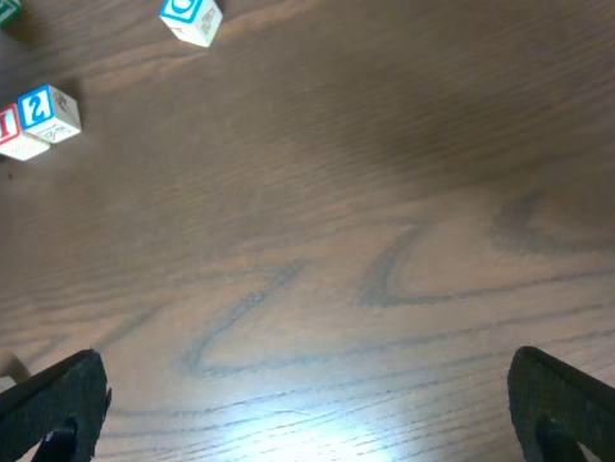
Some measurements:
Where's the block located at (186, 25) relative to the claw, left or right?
left
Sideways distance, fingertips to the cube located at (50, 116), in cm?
19 cm to the left
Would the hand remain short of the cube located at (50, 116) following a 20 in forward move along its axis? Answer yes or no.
no
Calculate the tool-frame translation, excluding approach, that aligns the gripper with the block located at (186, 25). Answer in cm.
9 cm to the left, 8 cm up
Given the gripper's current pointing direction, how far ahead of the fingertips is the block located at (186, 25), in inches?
10 in
